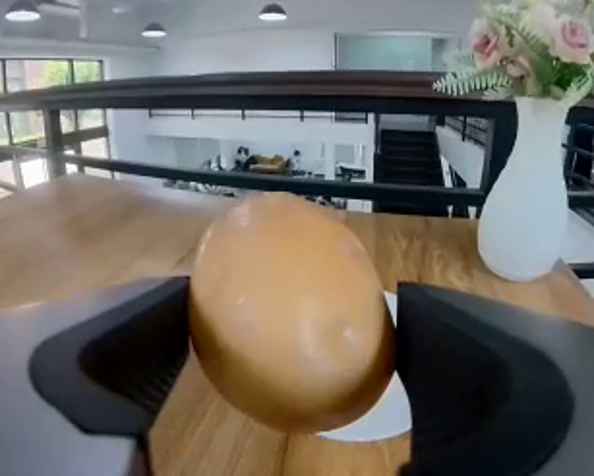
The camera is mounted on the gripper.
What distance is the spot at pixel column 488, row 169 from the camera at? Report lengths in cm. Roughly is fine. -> 50 cm
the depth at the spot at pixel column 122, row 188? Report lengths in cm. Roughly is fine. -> 57 cm
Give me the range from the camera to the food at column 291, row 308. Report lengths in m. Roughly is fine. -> 0.08 m
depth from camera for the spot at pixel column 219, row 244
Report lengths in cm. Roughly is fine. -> 10 cm
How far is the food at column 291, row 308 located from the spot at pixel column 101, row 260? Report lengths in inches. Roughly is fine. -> 15 in
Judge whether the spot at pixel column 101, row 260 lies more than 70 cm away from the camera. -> No
